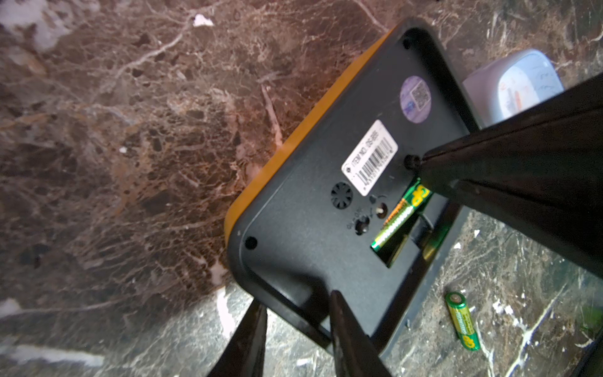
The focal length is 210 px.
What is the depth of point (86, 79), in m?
0.090
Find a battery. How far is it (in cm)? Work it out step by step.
Location: (455, 299)
Edge pixels: (453, 292), (472, 350)
Span in the image = sqrt((472 - 453)^2 + (350 - 292)^2) = 61 px
Real span ≈ 5.0 cm
Distance = focal length * real span / span in the image = 210 * 5.0 / 61 = 17.2 cm
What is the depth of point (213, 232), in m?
0.111
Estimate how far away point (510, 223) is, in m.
0.077
